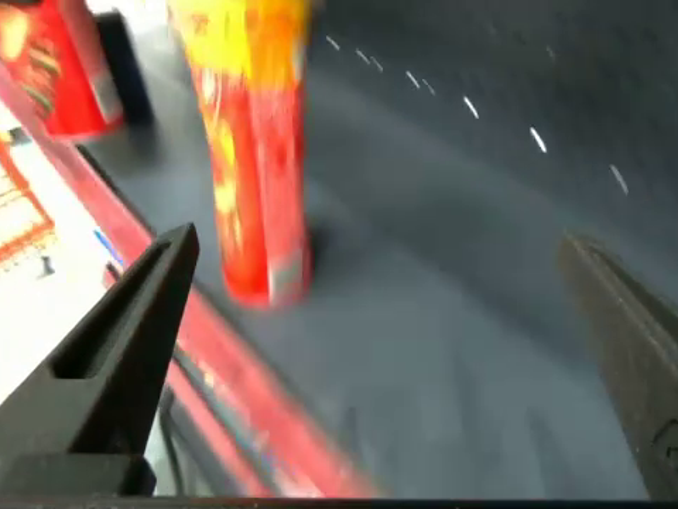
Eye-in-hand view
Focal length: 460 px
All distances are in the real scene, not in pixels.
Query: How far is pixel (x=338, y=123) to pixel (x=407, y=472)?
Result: 36.1 cm
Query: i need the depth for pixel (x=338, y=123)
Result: 51.1 cm
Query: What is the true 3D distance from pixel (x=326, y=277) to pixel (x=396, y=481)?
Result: 16.4 cm
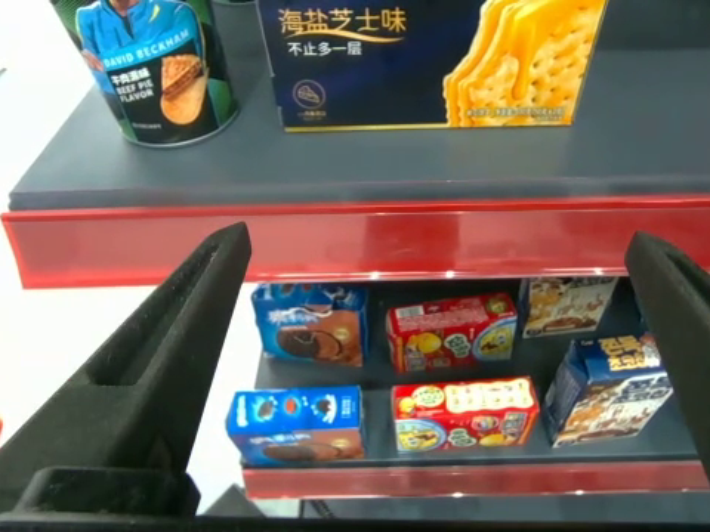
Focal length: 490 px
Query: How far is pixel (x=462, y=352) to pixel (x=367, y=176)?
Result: 41.1 cm
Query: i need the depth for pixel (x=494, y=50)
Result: 25.1 cm
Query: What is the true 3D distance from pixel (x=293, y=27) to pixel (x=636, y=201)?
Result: 19.6 cm
